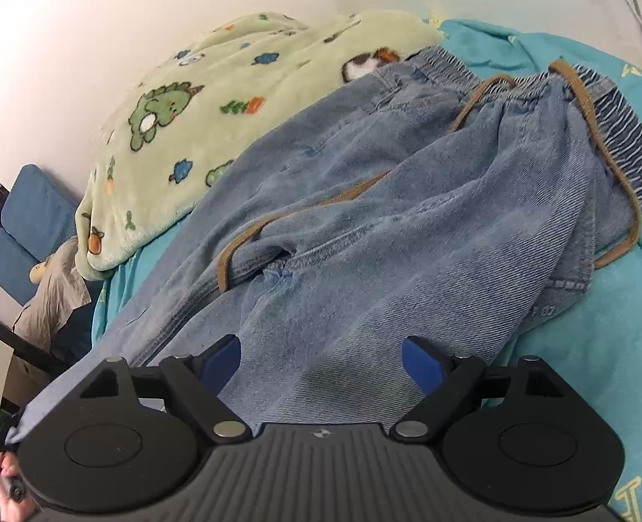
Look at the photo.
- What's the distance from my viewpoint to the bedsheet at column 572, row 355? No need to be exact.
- 12 cm
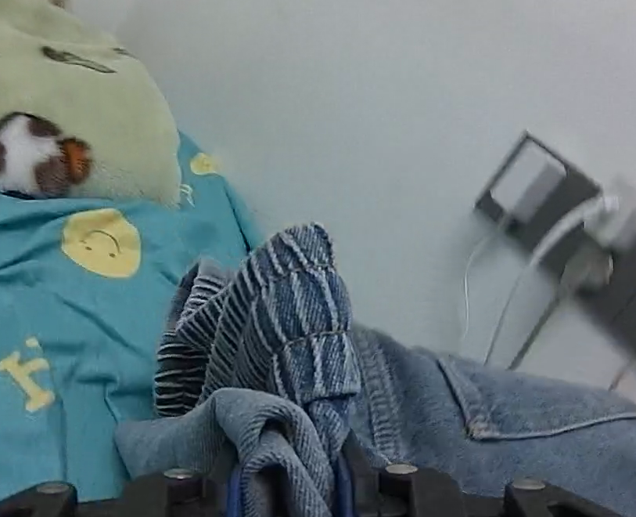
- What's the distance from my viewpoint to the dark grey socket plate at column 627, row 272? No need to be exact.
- 39 cm
